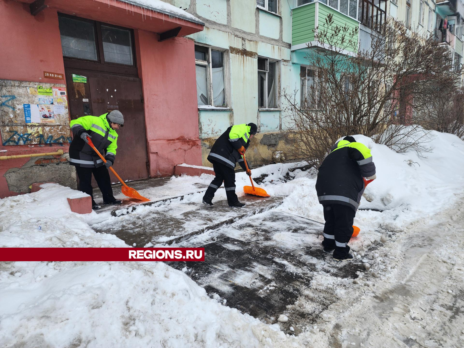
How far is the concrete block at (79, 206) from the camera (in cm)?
411.7
